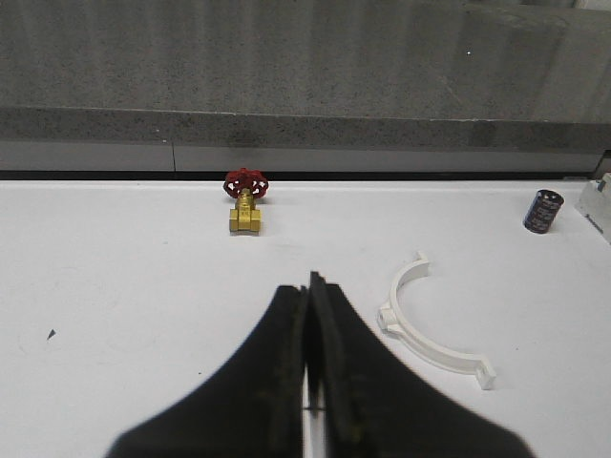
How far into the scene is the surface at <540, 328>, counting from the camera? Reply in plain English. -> It's roughly 17.5 in from the lens.
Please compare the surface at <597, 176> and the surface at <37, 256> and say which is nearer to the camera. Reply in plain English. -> Pretty sure it's the surface at <37, 256>.
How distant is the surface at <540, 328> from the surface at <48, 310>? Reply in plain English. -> Somewhere around 17.7 in.
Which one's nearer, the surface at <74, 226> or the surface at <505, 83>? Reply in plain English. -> The surface at <74, 226>, by the look of it.
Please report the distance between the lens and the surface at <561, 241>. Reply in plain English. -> Roughly 21.4 in.
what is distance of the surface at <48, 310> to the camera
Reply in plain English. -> I'd say 16.4 in.
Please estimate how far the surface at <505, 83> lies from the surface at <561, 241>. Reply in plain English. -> Around 9.7 in.
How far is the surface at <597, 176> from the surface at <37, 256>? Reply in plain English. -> Best guess: 28.0 in.
